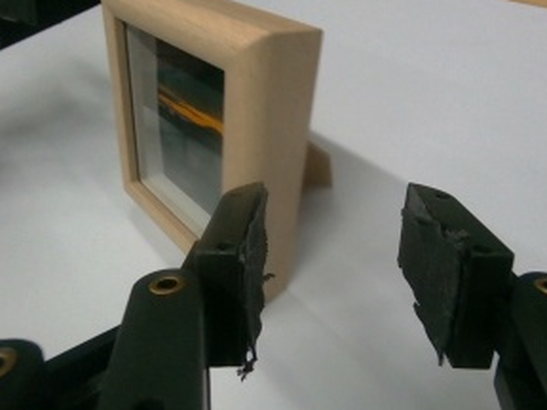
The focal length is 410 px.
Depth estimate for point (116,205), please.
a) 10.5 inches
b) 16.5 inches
a
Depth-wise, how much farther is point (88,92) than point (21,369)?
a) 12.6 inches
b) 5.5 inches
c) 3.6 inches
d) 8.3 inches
a
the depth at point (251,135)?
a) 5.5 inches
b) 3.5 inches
a
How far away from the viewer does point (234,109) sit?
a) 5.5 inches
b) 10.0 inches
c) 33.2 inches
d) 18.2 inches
a
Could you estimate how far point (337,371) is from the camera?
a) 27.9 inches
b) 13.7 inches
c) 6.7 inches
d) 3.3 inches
c
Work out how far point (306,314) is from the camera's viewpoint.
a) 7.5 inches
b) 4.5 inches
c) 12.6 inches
a
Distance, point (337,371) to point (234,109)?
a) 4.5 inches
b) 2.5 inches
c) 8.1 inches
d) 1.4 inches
a
